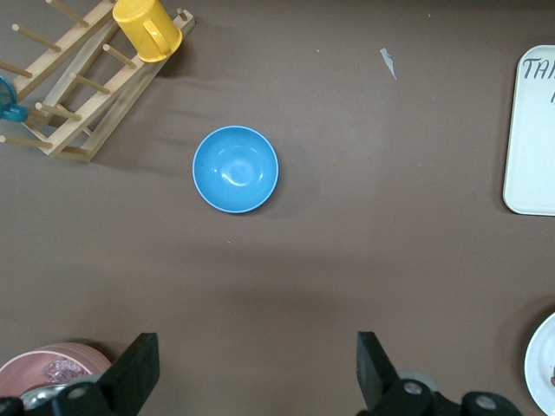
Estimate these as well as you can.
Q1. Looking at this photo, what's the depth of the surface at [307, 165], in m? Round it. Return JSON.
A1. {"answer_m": 0.56}

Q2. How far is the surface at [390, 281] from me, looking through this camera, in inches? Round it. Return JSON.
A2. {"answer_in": 22}

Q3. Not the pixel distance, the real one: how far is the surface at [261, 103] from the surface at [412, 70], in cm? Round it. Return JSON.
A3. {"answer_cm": 25}

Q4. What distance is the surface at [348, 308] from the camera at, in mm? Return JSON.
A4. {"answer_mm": 577}

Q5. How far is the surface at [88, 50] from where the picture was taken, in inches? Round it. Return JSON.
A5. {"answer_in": 22}

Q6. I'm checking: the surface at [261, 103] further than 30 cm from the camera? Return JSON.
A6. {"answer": true}

